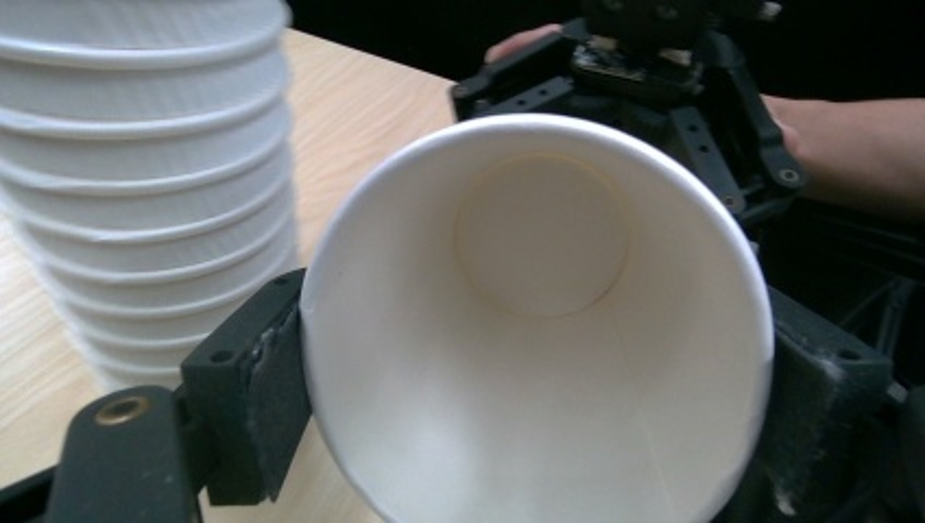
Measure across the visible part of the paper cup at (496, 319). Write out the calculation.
Actual span ≈ 7.1 cm
Edges: (302, 319), (769, 319)
Span in the image = 769 − 302 = 467 px
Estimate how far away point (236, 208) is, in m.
0.133
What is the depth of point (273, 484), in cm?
7.0
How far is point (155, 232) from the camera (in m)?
0.122
